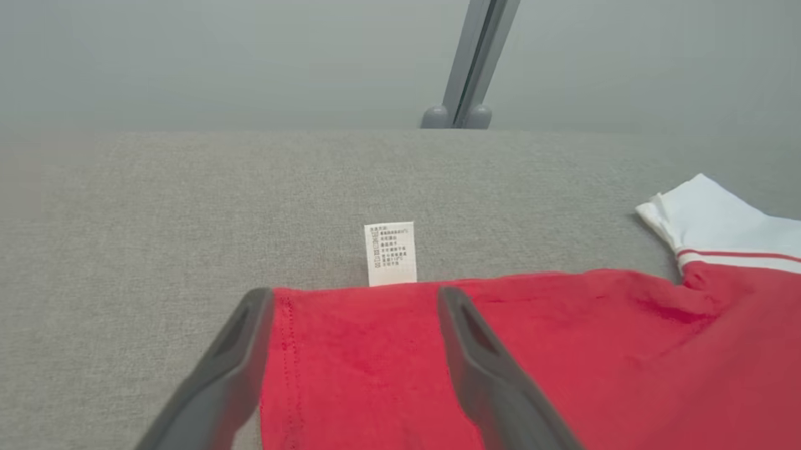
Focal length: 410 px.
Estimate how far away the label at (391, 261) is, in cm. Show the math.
True span ≈ 3.2 cm
Edge pixels: (388, 222), (393, 283)
Span in the image = √((393 - 388)² + (283 - 222)²) = 61 px
Distance = focal length · true span / span in the image = 410 · 3.2 / 61 = 21.5 cm
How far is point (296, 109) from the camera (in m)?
0.590
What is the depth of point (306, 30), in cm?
51.3
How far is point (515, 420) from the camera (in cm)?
7.0
